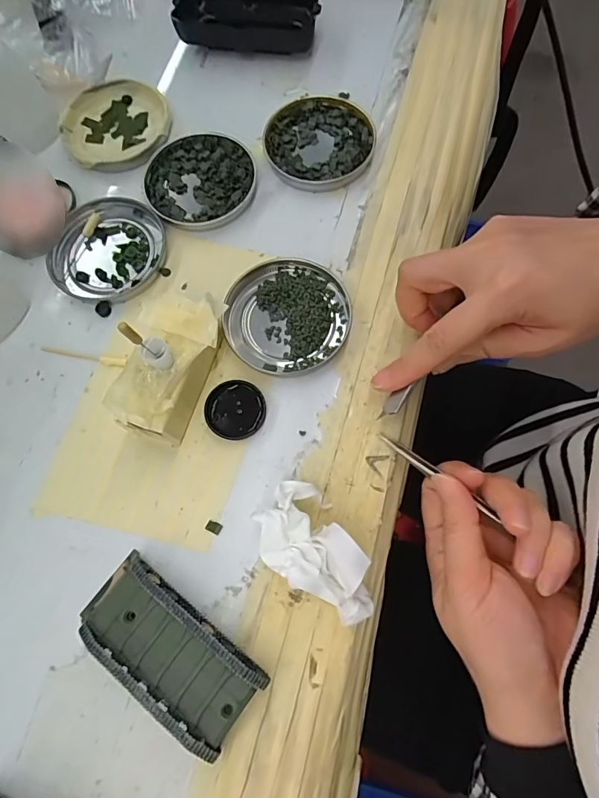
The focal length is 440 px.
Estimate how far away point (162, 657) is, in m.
0.212
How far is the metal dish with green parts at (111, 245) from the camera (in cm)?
30.2
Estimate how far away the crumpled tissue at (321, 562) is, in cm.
22.5
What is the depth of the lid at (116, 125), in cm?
33.3
